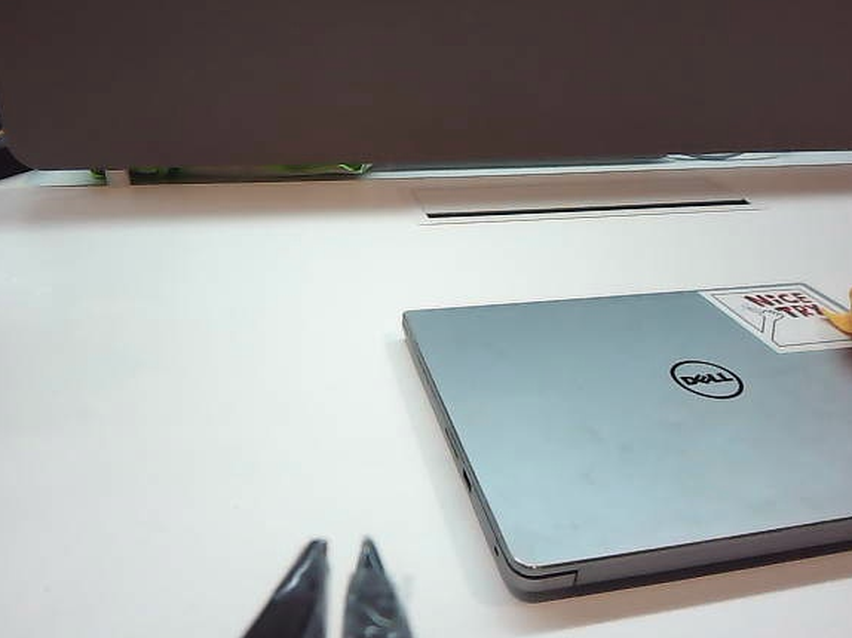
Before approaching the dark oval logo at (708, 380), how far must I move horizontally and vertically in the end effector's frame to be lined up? right 7 inches, down 6 inches
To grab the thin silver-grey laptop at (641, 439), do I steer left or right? right
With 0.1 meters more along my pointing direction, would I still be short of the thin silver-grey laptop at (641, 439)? yes
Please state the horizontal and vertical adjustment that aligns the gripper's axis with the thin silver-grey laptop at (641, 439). right 5 inches, down 6 inches
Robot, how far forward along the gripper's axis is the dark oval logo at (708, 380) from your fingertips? 10 inches
